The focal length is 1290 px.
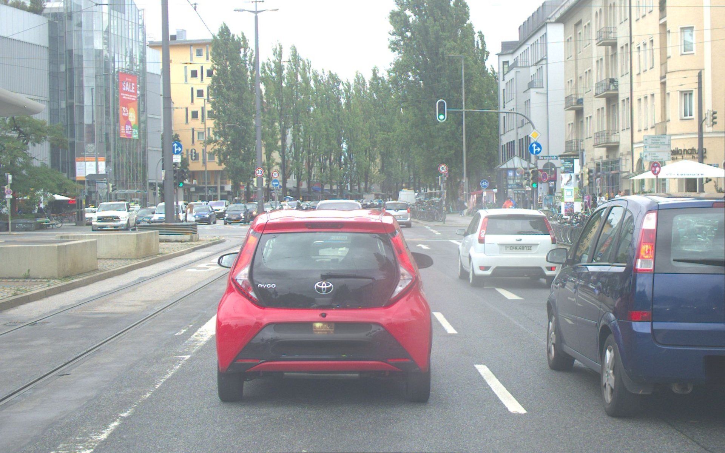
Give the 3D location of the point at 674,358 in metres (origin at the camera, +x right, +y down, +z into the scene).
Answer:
(2.02, 0.87, 8.32)

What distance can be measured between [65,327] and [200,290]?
6.68 metres

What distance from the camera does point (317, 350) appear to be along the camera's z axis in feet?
29.7

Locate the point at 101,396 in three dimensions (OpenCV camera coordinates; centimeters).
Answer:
(-201, 135, 1004)

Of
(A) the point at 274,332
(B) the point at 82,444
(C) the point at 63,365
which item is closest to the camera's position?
(B) the point at 82,444

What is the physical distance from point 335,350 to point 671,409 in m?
2.70

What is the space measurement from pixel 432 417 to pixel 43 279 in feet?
52.1

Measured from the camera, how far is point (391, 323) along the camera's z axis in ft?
29.7

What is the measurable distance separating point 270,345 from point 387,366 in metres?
0.83

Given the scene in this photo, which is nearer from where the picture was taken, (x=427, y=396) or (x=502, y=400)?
(x=427, y=396)

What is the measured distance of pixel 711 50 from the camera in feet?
254

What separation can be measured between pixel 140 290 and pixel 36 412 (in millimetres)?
13218

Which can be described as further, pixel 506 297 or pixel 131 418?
pixel 506 297

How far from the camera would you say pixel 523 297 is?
21.2 m

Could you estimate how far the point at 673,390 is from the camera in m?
8.37

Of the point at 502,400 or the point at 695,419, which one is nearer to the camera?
the point at 695,419

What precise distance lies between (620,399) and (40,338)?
290 inches

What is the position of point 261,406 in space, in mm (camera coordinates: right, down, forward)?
(-724, 1344, 9492)

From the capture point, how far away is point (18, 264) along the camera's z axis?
24107 millimetres

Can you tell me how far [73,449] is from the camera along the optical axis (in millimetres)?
7867

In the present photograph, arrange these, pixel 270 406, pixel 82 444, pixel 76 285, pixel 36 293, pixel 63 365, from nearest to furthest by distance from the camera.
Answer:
pixel 82 444 → pixel 270 406 → pixel 63 365 → pixel 36 293 → pixel 76 285

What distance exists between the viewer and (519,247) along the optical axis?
22928 mm

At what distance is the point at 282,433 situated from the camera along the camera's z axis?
858 centimetres
